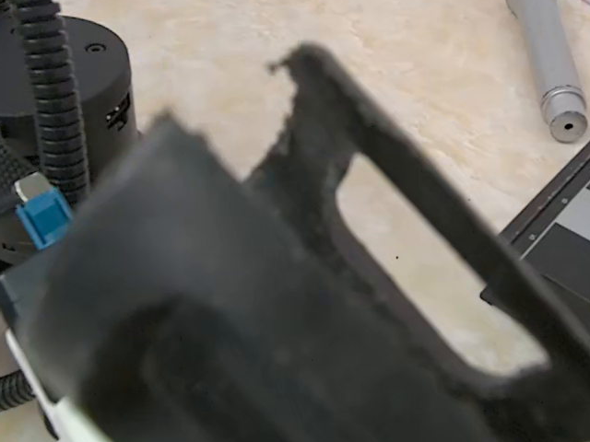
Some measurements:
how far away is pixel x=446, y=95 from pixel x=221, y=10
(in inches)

9.2

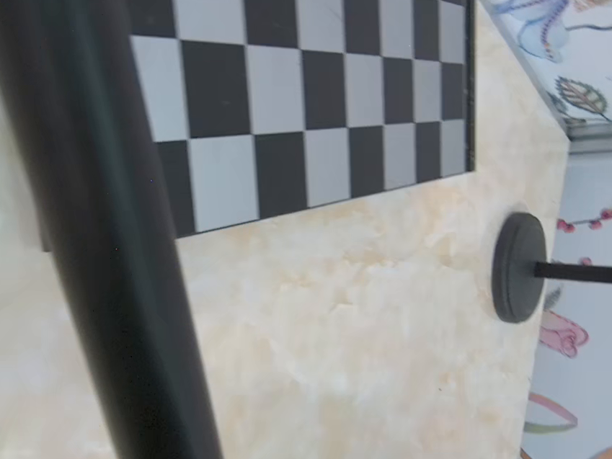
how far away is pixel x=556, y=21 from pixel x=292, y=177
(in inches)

17.6

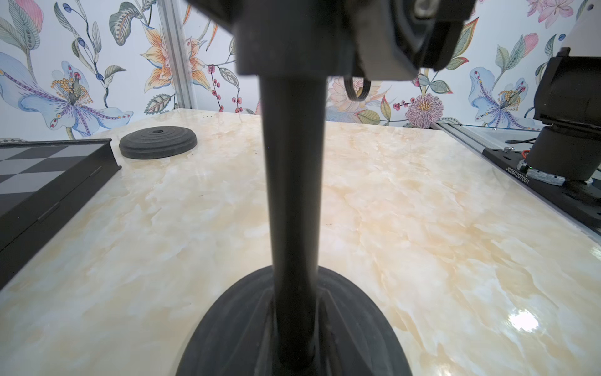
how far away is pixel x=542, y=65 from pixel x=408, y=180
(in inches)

20.4

